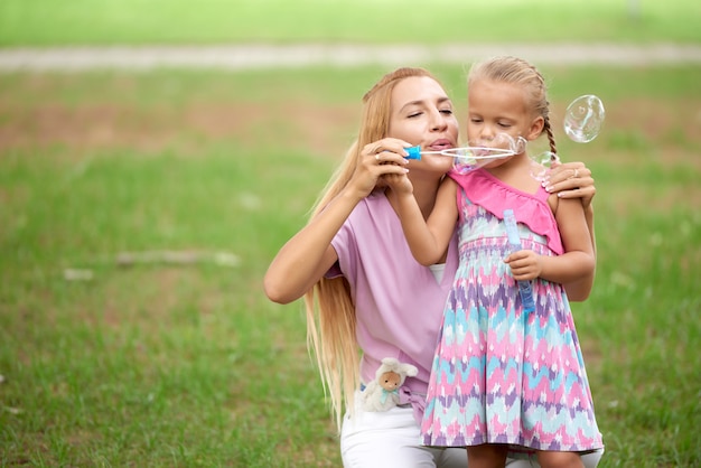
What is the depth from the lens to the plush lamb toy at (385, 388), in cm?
586.2
